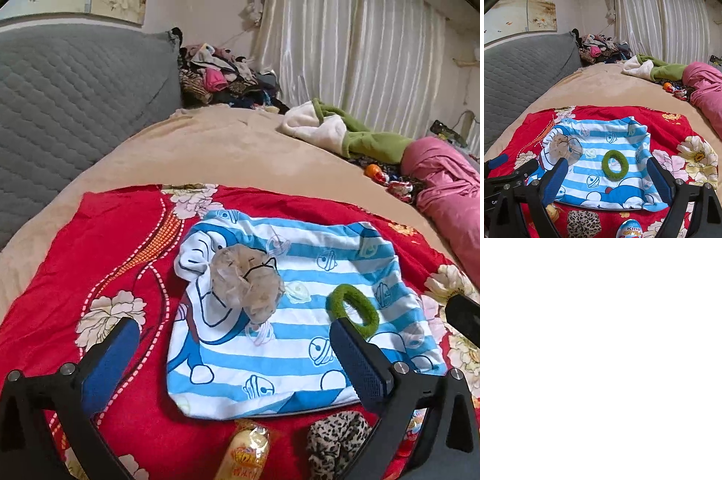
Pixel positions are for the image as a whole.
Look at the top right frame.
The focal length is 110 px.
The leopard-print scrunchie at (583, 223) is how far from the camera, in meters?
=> about 0.146 m
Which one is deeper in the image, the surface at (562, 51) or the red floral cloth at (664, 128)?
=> the surface at (562, 51)
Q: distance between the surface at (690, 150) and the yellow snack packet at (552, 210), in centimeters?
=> about 39.8 cm
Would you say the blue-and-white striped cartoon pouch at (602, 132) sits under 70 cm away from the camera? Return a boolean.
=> true
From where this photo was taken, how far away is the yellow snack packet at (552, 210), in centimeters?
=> about 17.6 cm
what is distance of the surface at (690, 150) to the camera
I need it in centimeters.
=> about 24.2 cm
